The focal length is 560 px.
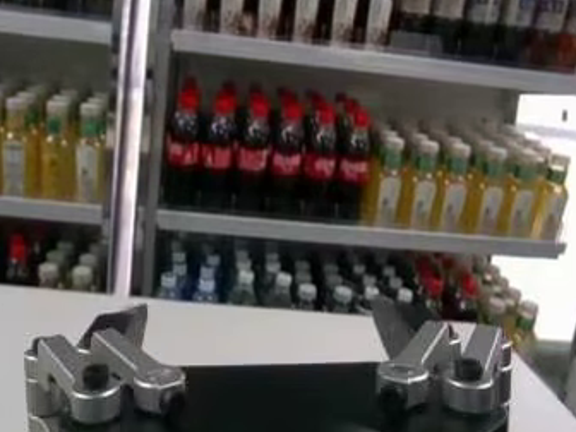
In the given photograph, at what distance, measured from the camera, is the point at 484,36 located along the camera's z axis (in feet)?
3.866

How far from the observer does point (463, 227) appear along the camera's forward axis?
1.252 meters

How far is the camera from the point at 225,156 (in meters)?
1.148

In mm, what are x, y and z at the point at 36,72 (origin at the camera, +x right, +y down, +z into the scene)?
(-626, -356, 1339)

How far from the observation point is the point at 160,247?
1.273m

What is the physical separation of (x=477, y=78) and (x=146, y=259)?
76.6 cm

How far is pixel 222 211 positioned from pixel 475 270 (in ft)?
2.250

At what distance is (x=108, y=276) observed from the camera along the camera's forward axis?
1047 mm

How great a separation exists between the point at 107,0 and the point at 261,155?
1.423 feet

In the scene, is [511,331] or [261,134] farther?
[511,331]

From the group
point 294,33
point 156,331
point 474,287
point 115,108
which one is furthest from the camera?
point 474,287

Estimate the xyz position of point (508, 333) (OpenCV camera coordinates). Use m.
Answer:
(0.496, 0.264, 1.319)

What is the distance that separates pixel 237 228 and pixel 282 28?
423mm

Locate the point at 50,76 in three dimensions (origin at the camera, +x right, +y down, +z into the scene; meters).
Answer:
(-0.594, -0.349, 1.347)

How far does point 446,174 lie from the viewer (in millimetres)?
1214

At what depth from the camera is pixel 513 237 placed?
125.7cm

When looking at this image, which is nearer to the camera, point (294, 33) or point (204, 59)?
point (294, 33)

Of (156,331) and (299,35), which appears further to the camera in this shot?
(299,35)

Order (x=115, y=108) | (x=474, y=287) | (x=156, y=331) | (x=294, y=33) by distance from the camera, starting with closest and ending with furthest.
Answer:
(x=156, y=331) → (x=115, y=108) → (x=294, y=33) → (x=474, y=287)

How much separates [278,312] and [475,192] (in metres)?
0.731

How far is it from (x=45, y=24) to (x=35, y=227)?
1.575 feet

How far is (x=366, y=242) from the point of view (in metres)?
1.211

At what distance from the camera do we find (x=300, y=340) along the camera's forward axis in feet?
1.952
